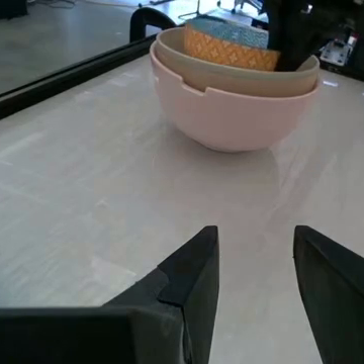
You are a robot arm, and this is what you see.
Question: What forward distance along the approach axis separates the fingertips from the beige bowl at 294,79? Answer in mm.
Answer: Roughly 209 millimeters.

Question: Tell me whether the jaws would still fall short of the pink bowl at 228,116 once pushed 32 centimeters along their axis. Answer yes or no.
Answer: no

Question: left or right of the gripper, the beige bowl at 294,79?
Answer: Hmm, right.

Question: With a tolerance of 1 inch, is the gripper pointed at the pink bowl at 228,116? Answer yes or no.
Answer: yes

